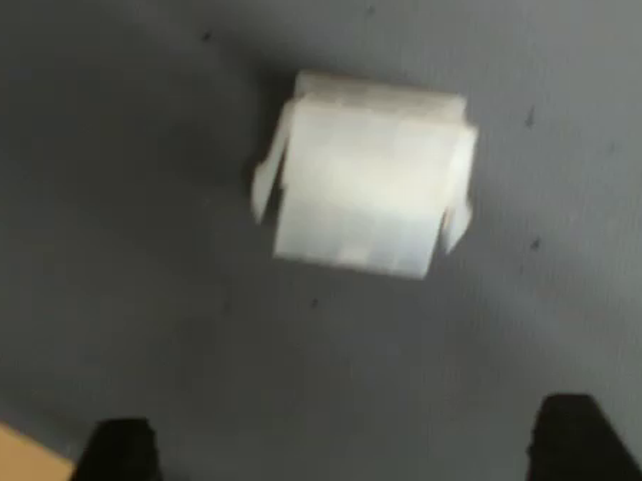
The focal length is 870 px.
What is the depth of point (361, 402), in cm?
15.0
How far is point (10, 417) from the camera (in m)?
0.15
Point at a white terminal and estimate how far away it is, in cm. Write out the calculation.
Location: (364, 172)
Opposite edges: (260, 159), (467, 192)
Size in pixels = √((467 - 260)² + (192 - 159)²) = 210 px
Real size ≈ 3.0 cm
Depth = focal length · real size / size in pixels = 870 · 3.0 / 210 = 12.4 cm
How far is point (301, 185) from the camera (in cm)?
11.9
